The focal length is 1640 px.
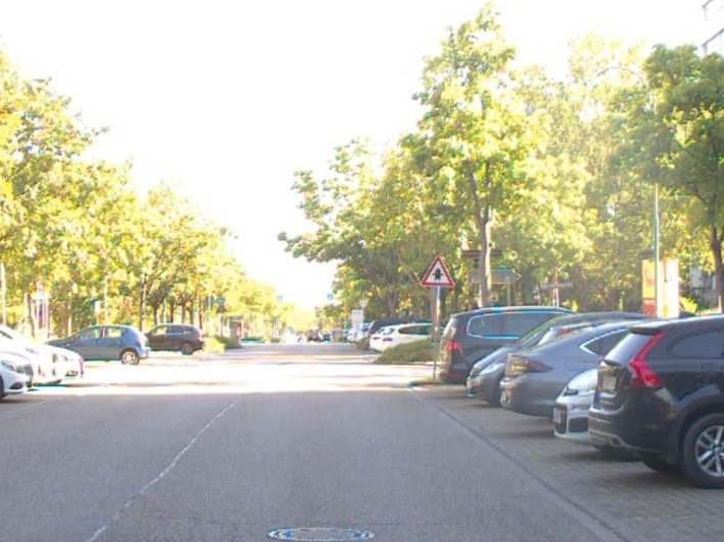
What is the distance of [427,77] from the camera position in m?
42.0

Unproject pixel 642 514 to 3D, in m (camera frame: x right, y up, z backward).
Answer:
(2.25, -1.86, -13.18)

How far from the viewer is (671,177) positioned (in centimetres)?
3634

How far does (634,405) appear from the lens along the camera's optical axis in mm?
14972

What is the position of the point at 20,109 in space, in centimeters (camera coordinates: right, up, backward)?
(-1113, 501, -5367)

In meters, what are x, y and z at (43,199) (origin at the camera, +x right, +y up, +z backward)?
(-11.97, 2.55, -61.64)

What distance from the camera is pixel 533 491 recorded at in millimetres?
15224

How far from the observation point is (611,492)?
48.8ft

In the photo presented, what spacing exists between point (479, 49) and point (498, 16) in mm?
952

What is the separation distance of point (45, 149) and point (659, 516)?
160ft

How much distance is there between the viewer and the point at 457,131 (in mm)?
41786

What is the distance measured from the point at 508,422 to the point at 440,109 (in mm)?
18787

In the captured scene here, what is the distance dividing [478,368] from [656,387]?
50.7ft

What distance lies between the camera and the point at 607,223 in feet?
213

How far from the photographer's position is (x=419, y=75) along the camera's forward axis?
41941 mm

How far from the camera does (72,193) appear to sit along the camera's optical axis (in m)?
62.7

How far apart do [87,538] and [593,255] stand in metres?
58.5
